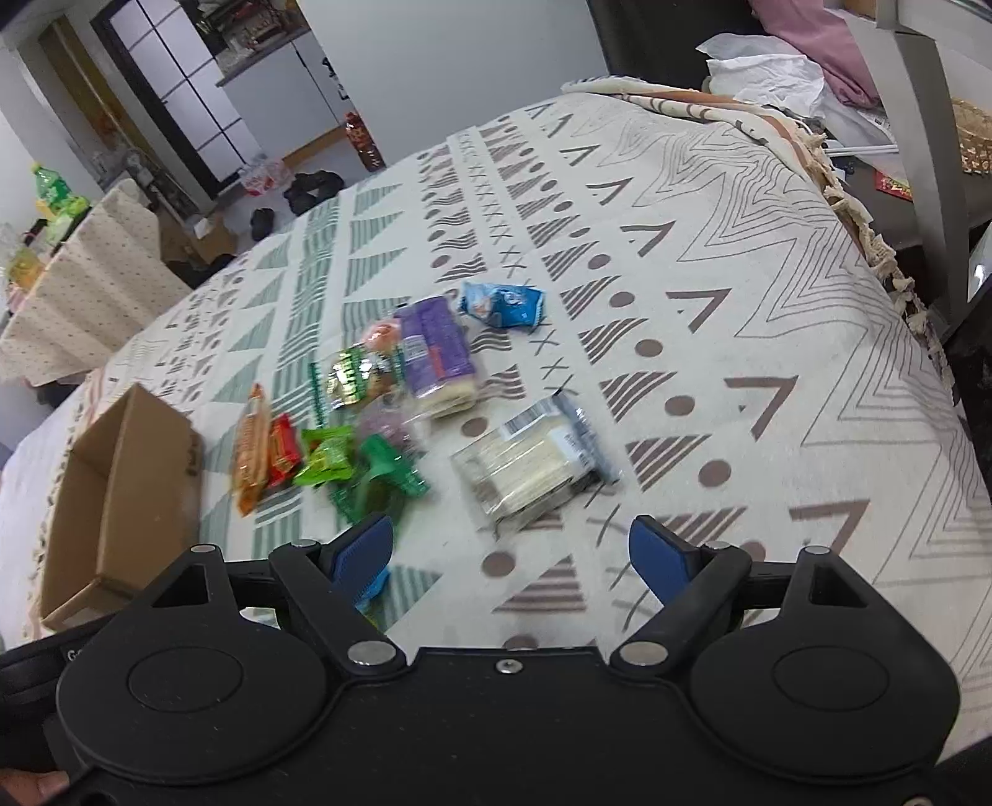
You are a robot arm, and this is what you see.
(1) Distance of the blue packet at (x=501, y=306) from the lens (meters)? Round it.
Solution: Maybe 0.31 meters.
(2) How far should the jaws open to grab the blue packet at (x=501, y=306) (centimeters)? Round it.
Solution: I'd put it at 3 centimeters.
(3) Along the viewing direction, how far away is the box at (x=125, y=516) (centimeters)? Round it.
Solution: Somewhere near 24 centimeters.
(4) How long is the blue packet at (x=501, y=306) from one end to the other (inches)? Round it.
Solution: It measures roughly 2 inches.
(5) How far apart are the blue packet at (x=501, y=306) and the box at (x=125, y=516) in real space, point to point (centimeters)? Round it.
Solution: 31 centimeters
